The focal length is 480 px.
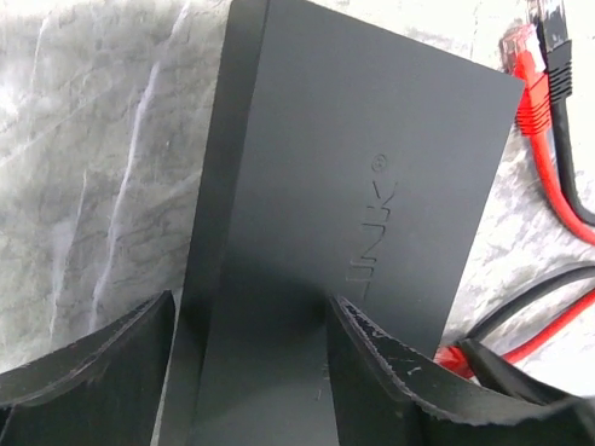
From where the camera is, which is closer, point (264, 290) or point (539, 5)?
point (264, 290)

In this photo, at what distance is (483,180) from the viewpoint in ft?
0.554

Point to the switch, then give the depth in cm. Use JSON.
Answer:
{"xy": [339, 198], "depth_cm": 14.0}

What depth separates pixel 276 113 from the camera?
0.399 ft

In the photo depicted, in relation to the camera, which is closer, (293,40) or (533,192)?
(293,40)

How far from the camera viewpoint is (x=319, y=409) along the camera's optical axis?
0.162 metres

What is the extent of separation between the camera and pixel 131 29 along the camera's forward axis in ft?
0.400

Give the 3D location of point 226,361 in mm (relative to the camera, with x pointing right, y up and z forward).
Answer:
(-21, -41, 136)

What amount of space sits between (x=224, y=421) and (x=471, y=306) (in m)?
0.140

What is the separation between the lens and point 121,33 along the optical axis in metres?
0.121

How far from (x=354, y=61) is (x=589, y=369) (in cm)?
29.6

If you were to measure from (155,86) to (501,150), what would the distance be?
117mm

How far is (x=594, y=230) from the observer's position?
10.47 inches

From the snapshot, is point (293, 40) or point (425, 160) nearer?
point (293, 40)

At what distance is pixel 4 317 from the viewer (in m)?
0.125

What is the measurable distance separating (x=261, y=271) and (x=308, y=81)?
5.2cm

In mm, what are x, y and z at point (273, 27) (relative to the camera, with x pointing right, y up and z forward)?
(-6, 47, 115)

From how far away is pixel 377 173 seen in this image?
144 mm
